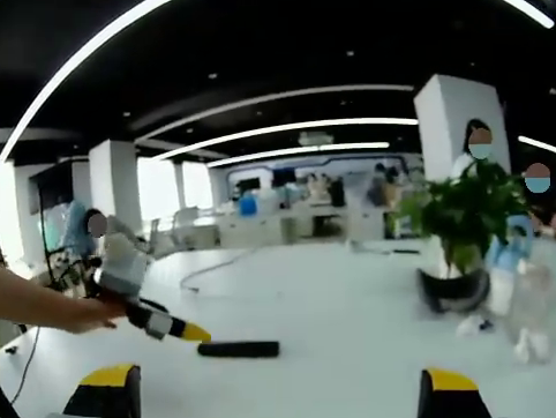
**Distance from camera to point (139,179): does it exceed 200cm? Yes or no?**
yes

**In this picture, how far from the camera is point (155,137)? Round it.**
408cm or so.

**Need depth of point (402,254) from the camera. Round it.**
82cm from the camera.

**What's the distance to point (320,137) from the camera position? Round it.**
The camera is 440cm from point (320,137).

**Tell me the distance from the camera to point (119,71). Round it.**
Roughly 195cm.

**Depth to point (283,201), please. Round it.**
About 382cm from the camera.

**Find the distance between point (310,158) and the camera. Round it.**
Its depth is about 445cm.

